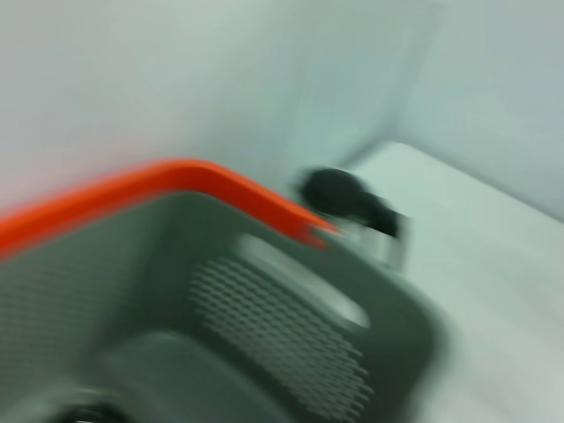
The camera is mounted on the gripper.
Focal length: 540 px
<question>Could you estimate how far pixel (440, 149) is from the camera in cm? Roughly is fine. Digits only.</question>
<answer>82</answer>
<question>depth of the storage bin near (292, 343)
Give it in cm. Roughly is fine. Digits only.</question>
<answer>43</answer>
<question>Pixel (287, 372) or pixel (107, 191): which one is nearer the camera?</question>
<answer>pixel (107, 191)</answer>
<question>For this image, is the camera closer to pixel (24, 48) or not, when compared with pixel (94, 330)? Return a boolean.</question>
<answer>true</answer>
<question>Camera distance of pixel (500, 192) in cm? Roughly is fine. Digits only.</question>
<answer>79</answer>
<question>How far does pixel (153, 354) lie from the point of view of this shot in cm? Roughly is fine. Digits only.</question>
<answer>48</answer>
